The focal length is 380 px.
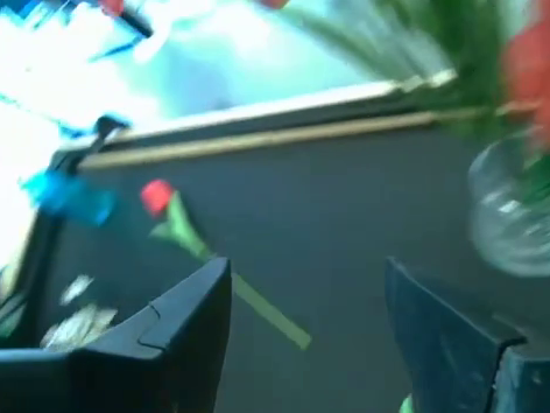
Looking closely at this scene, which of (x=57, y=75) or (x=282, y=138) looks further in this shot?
(x=57, y=75)

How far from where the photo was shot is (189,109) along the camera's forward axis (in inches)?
83.41

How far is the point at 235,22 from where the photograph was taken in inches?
82.94

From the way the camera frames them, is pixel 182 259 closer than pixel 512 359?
No

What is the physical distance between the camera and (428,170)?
35.1cm

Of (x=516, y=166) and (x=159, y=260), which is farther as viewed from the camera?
(x=159, y=260)

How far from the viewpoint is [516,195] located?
302mm

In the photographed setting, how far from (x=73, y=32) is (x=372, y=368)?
12.137ft

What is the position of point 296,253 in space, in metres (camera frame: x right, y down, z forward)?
(0.023, 0.050, 0.404)

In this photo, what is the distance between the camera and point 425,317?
81 mm

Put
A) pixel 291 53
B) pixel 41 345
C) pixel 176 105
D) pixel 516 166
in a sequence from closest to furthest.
pixel 516 166 → pixel 41 345 → pixel 291 53 → pixel 176 105

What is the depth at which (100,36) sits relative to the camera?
3.05 metres

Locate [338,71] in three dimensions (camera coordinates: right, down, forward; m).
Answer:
(0.269, -0.570, 1.599)

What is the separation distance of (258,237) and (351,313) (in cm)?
14.2

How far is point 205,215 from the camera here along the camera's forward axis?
0.50 m

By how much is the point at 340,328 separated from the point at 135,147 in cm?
46.5

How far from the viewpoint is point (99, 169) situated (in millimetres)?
694

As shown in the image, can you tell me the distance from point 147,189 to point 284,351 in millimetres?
295

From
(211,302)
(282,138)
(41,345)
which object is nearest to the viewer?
(211,302)

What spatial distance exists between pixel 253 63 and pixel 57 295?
61.88 inches

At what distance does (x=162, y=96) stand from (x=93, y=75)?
3.365ft

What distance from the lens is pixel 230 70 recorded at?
201.6 centimetres

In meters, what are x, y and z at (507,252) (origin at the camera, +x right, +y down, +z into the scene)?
(0.182, 0.036, 0.292)
